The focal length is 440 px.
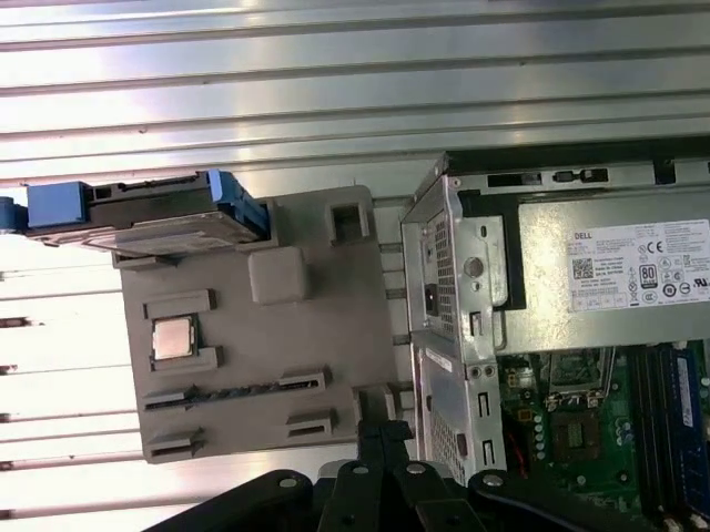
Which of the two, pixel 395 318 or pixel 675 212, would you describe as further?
pixel 395 318

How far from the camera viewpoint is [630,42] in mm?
393

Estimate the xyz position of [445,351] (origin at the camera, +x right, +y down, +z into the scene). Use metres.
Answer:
(0.052, 0.045, 0.247)

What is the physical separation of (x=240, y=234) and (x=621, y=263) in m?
0.23

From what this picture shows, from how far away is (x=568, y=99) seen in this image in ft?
1.28

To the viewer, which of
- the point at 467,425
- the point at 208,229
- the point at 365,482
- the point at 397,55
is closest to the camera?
the point at 365,482

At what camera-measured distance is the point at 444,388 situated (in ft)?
0.82

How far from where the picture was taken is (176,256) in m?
0.36

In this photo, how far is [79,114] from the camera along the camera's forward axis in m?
0.38

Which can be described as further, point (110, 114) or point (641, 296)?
point (110, 114)

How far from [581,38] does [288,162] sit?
286 millimetres

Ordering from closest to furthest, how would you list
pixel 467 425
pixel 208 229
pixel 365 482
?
pixel 365 482 → pixel 467 425 → pixel 208 229

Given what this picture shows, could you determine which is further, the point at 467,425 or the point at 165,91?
the point at 165,91

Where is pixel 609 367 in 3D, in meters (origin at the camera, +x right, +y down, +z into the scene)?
(0.209, 0.078, 0.356)

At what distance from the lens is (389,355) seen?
370mm

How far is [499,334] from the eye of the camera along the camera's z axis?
21.8cm

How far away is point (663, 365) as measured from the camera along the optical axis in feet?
1.17

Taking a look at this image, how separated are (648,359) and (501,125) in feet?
0.76

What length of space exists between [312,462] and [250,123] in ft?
0.97

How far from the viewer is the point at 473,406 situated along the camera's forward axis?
0.669 ft

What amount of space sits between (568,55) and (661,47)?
8.6 centimetres

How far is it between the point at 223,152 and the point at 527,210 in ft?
0.87

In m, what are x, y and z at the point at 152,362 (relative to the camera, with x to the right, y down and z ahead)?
(-0.162, 0.073, 0.353)
